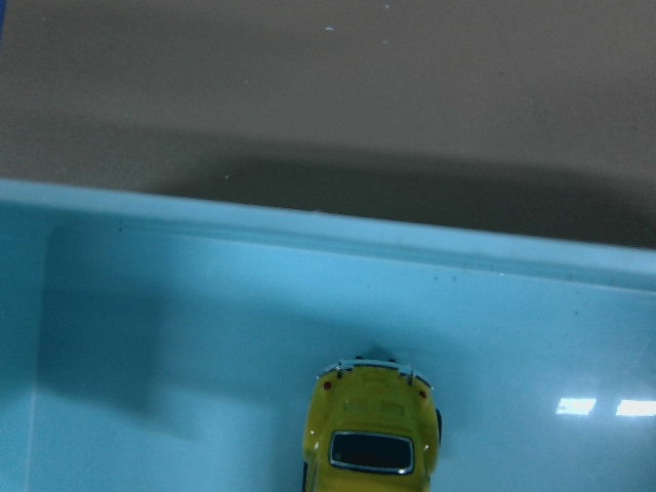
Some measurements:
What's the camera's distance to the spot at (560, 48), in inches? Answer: Approximately 7 in.
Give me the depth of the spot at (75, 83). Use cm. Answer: The spot at (75, 83) sits about 21 cm away.
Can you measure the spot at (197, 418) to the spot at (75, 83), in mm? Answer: It comes to 156 mm.
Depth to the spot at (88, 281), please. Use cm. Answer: 21 cm or so.
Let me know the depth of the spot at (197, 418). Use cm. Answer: Looks like 20 cm.
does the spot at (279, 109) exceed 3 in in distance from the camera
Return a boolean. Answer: True
